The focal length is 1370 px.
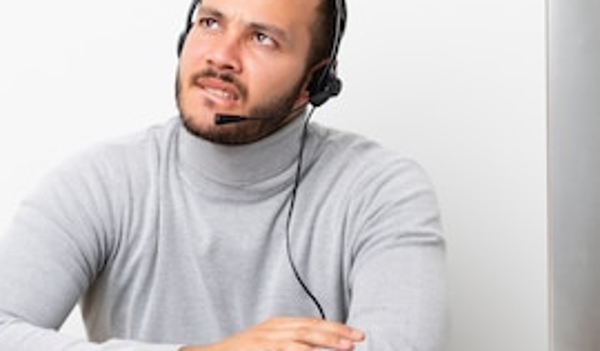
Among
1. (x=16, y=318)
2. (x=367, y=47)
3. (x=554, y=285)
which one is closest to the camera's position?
(x=554, y=285)

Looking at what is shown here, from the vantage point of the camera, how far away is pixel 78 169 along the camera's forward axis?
208cm

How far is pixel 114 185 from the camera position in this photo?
208 cm

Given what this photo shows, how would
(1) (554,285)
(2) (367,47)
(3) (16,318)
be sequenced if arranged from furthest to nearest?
(2) (367,47) > (3) (16,318) > (1) (554,285)

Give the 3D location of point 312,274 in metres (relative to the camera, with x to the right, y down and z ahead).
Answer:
(0.02, 0.15, 2.09)

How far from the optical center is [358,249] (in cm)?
202

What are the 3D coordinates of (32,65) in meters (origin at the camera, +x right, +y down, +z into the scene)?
(-0.52, -0.21, 2.64)

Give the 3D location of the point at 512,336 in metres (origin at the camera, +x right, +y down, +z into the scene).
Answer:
(0.42, 0.32, 2.71)

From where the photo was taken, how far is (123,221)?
2.09 meters

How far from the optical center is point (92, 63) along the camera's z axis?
2.64 meters

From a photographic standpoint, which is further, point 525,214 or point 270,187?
point 525,214

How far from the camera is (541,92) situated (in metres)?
2.65

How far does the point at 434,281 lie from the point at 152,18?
103cm

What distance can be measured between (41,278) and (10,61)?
834 millimetres

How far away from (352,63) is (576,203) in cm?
149

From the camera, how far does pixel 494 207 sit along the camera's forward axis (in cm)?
266

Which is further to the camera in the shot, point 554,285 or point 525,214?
point 525,214

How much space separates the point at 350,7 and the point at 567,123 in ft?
4.86

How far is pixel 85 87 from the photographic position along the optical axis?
2.64 metres

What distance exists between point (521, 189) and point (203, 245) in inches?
32.0

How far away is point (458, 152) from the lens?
8.69 ft

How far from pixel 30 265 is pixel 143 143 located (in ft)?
1.04
